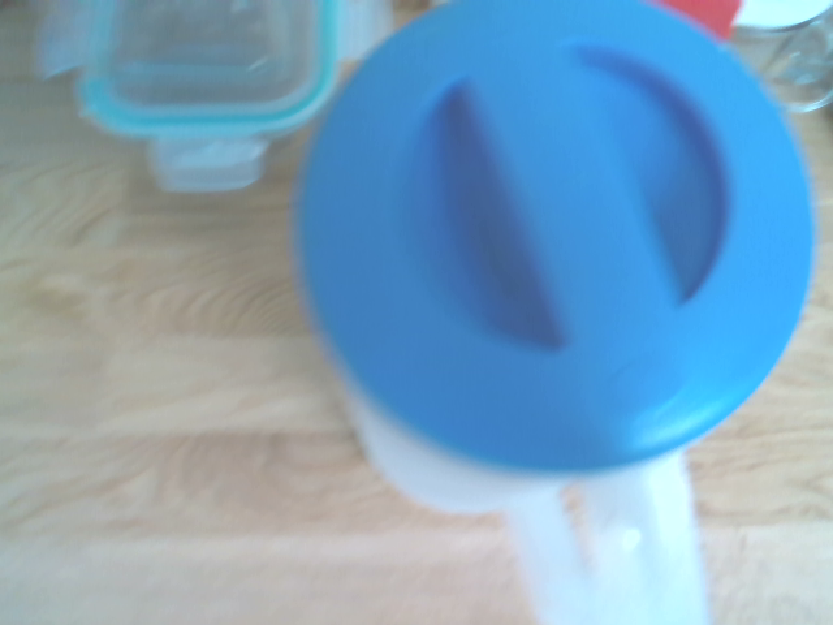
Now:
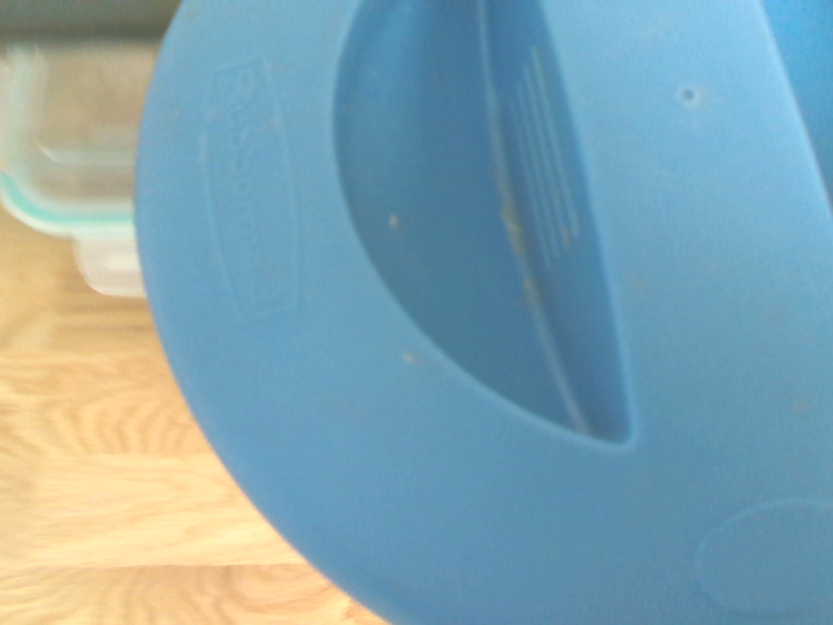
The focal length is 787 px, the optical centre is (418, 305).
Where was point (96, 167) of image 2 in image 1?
[160, 82]
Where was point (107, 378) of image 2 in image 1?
[168, 272]
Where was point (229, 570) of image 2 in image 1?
[276, 438]
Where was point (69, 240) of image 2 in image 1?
[133, 151]
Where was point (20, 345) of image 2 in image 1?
[91, 242]
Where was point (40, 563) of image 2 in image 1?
[112, 428]
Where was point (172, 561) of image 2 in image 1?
[227, 429]
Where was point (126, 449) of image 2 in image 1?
[187, 333]
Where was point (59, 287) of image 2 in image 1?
[124, 191]
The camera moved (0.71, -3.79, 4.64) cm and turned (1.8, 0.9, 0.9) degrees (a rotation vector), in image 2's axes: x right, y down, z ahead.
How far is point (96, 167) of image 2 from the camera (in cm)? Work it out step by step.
Same point in image 1: (160, 82)
Lens distortion: small
Without the rotation = (160, 82) rotated by (-1.8, -0.9, -0.9) degrees = (145, 112)
Shift in y = 112 - 167 = -55 px
Pixels from centre = 112 - 305 = -193 px
Depth = (focal length × move down - pixels from centre × move ahead) / shift = (787 × (-3.79) - (-193) × 4.64) / (-55) = (-2982.73 - (-895.52)) / (-55) = -2087.21 / (-55) = 37.9 cm
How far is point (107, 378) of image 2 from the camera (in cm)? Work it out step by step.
Same point in image 1: (168, 272)
Lens distortion: small
Without the rotation = (168, 272) rotated by (-1.8, -0.9, -0.9) degrees = (154, 301)
Shift in y = 301 - 378 = -77 px
Pixels from centre = 301 - 305 = -4 px
Depth = (focal length × move down - pixels from centre × move ahead) / shift = (787 × (-3.79) - (-4) × 4.64) / (-77) = (-2982.73 - (-18.56)) / (-77) = -2964.17 / (-77) = 38.5 cm
